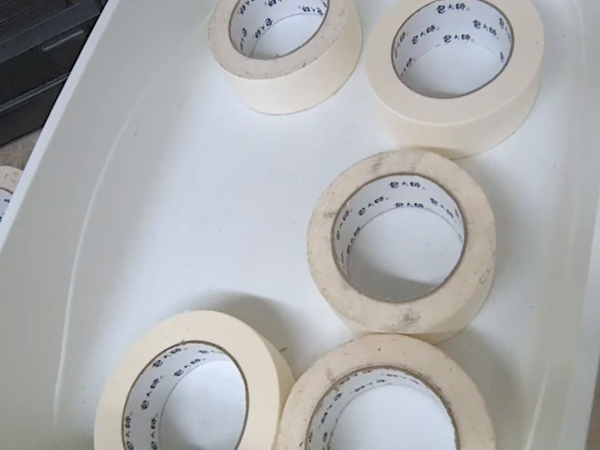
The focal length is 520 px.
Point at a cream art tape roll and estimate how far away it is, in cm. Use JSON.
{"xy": [454, 59], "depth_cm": 38.8}
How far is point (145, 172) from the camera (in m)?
0.388
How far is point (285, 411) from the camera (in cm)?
28.6
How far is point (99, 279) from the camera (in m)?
0.362
